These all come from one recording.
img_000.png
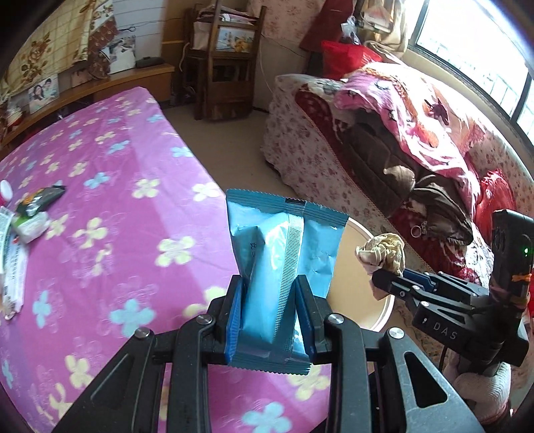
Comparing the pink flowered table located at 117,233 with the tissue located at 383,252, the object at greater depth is the pink flowered table.
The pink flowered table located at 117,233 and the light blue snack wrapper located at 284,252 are 7.5 inches apart.
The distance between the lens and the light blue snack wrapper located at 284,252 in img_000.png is 4.5 inches.
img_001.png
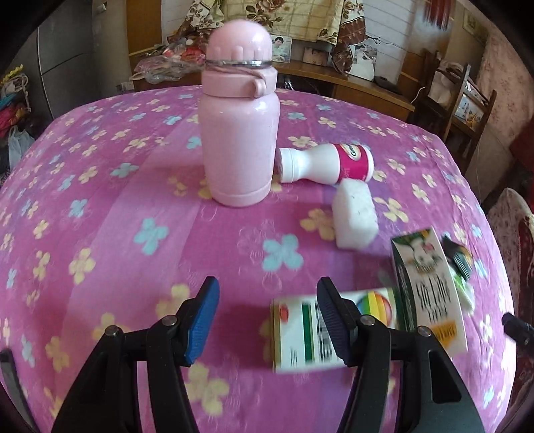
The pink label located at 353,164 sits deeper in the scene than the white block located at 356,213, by 1.5 inches.
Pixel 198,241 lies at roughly 7.0 inches from the camera.
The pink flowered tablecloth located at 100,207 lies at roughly 7.6 inches from the camera.
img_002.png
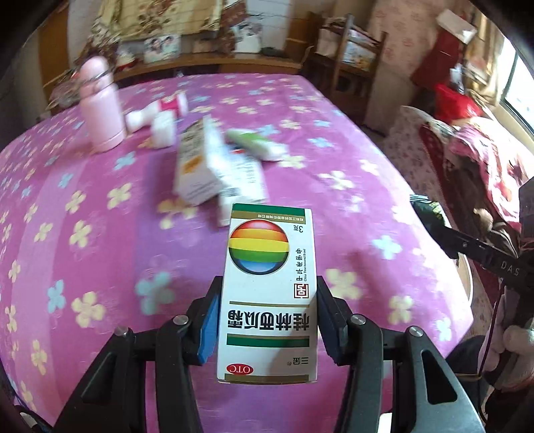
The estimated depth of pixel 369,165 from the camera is 12.6 inches.
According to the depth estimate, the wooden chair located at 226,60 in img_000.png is 38.6 inches from the camera.
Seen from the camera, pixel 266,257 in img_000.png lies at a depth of 4.2 inches.
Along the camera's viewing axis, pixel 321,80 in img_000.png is 23.4 inches out.
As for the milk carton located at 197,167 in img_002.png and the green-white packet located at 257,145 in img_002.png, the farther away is the green-white packet.
